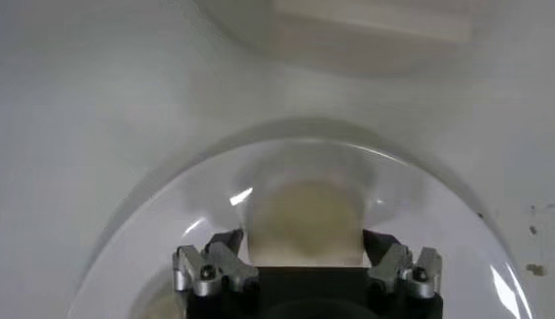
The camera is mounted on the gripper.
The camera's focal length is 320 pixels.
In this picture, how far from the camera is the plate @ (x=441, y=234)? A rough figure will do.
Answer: Roughly 0.23m.
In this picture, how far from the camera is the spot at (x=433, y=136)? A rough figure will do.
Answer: Roughly 0.25m.
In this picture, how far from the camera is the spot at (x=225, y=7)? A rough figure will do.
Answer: Roughly 0.26m.
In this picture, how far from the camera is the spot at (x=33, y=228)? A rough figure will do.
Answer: Roughly 0.24m.
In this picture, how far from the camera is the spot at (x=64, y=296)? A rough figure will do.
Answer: Roughly 0.23m.
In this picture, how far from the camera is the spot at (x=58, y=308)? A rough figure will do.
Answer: Roughly 0.23m.
